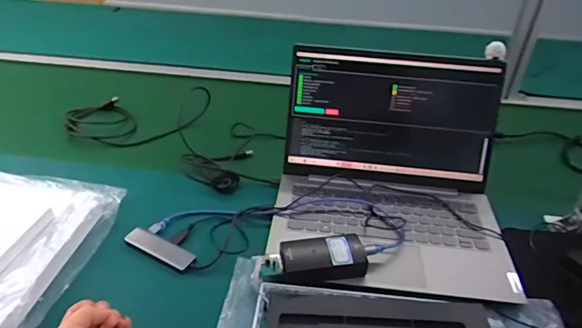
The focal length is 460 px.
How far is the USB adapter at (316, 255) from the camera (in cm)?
56.6
